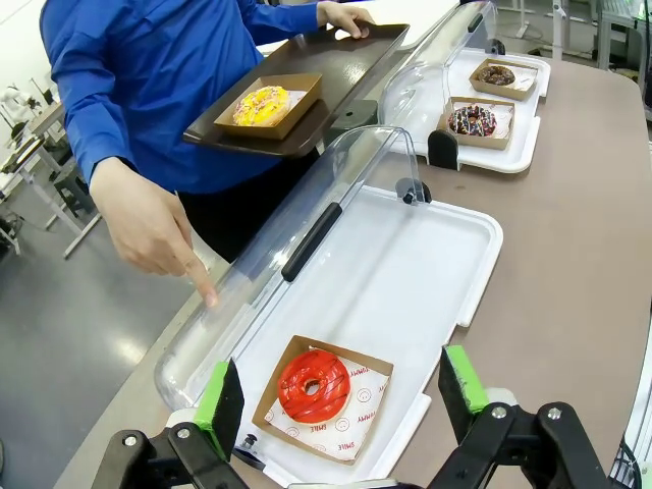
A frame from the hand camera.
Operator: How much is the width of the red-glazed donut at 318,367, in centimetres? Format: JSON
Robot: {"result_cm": 9.3}
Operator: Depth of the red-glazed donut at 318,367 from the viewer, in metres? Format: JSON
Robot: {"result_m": 0.437}
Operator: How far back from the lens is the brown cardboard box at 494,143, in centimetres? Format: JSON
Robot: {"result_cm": 59.9}
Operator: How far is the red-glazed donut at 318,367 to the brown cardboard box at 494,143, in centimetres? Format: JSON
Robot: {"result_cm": 48.7}
